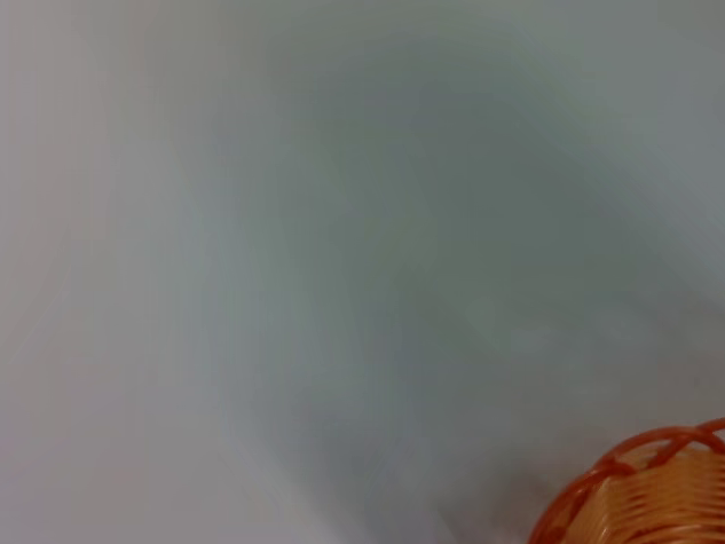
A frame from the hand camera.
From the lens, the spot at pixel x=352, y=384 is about 224 mm away.
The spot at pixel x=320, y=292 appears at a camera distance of 235 mm.
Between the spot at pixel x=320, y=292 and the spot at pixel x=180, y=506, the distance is 83 mm.
